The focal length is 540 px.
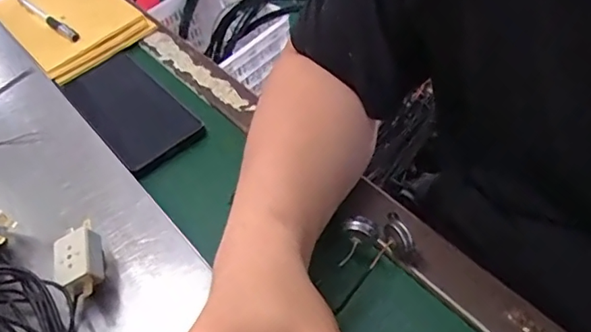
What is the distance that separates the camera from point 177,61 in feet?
1.89

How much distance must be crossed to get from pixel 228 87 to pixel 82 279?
0.25 m

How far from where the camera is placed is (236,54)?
137.1 cm

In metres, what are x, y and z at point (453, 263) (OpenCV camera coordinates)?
(0.110, 0.068, 0.372)

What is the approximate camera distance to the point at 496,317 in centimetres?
34.4

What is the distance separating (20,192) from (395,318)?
0.32 m

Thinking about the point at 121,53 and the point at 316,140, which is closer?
the point at 316,140

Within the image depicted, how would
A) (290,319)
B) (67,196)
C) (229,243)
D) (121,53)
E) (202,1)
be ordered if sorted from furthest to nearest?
1. (202,1)
2. (121,53)
3. (67,196)
4. (229,243)
5. (290,319)

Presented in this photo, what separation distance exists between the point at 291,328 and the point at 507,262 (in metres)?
0.21

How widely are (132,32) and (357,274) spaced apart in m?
0.41

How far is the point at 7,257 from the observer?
1.310ft

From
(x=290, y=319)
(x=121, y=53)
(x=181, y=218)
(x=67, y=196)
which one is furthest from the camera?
(x=121, y=53)

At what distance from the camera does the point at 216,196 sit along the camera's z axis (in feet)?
1.75

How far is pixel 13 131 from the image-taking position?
496mm

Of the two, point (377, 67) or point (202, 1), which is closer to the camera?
point (377, 67)

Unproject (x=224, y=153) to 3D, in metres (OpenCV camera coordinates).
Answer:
(-0.068, -0.012, 0.517)

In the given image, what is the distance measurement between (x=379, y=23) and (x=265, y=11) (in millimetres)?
1186

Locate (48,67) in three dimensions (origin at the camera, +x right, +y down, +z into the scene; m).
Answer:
(-0.261, -0.104, 0.567)

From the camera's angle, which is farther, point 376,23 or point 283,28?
point 283,28

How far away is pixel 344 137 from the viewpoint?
38.1 cm

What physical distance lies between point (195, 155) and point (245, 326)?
11.83 inches

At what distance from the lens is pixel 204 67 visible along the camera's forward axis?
558 mm

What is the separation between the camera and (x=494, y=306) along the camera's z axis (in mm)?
349
